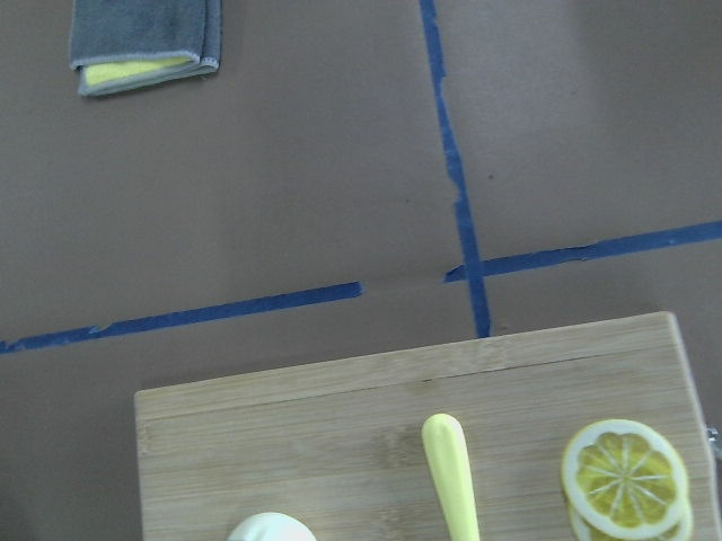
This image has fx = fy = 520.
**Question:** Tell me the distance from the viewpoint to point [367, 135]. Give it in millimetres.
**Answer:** 355

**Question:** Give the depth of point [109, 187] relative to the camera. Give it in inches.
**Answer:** 15.5

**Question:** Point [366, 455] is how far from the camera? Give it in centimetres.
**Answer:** 30.6

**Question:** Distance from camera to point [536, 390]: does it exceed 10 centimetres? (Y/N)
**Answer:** Y

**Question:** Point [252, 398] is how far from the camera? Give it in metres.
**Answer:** 0.327

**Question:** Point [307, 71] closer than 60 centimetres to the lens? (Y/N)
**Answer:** Y

